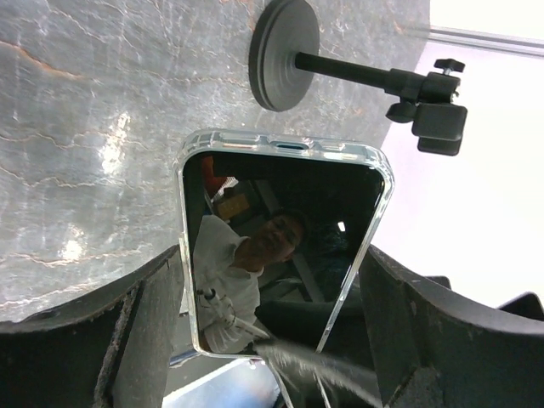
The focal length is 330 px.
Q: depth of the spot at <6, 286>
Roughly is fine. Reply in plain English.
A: The depth of the spot at <6, 286> is 20 cm.
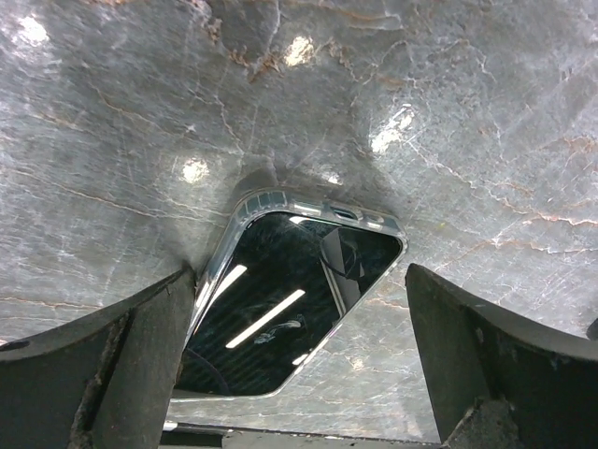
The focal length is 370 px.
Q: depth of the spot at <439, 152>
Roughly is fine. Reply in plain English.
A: The depth of the spot at <439, 152> is 13 cm.
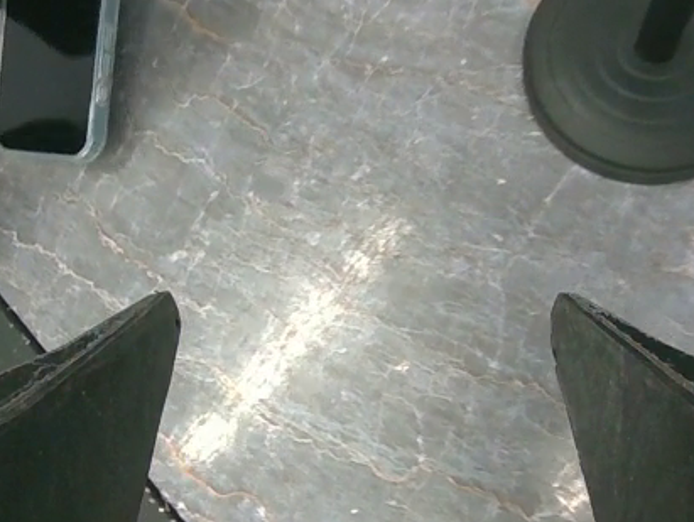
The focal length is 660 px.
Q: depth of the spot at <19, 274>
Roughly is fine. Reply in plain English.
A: The depth of the spot at <19, 274> is 36 cm.
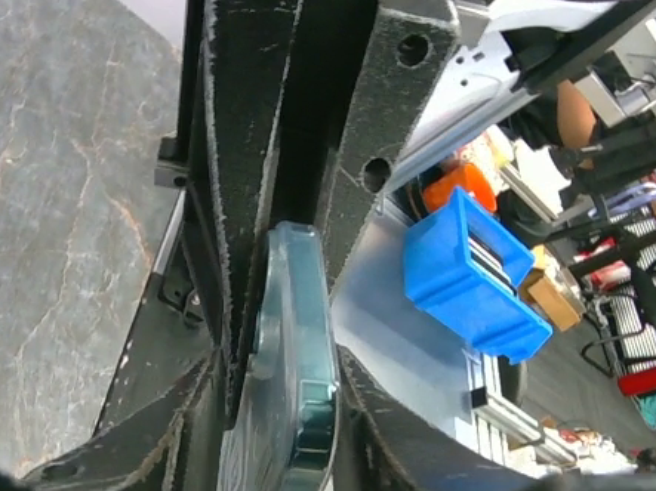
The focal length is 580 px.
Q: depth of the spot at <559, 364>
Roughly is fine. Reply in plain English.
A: The depth of the spot at <559, 364> is 337 cm.
